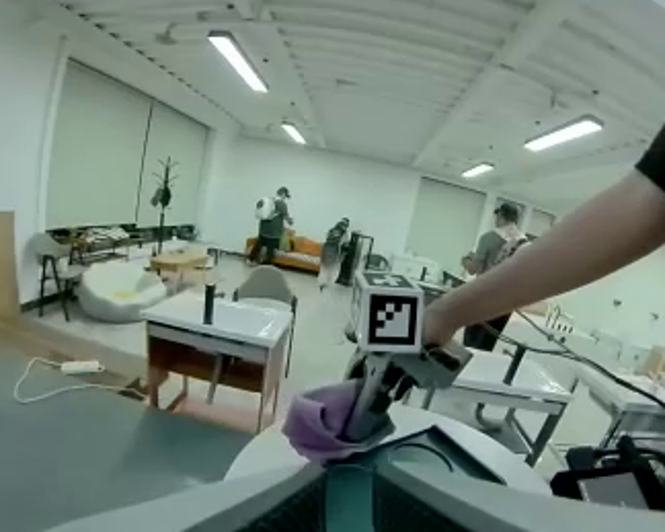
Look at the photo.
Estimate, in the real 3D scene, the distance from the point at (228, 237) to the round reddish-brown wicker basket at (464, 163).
not in the image
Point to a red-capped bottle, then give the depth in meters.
can't see any red-capped bottle
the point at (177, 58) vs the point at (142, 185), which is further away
the point at (142, 185)
